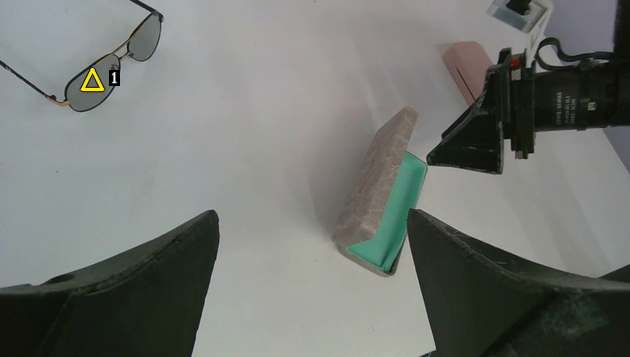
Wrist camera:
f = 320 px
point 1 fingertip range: 27.1 cm
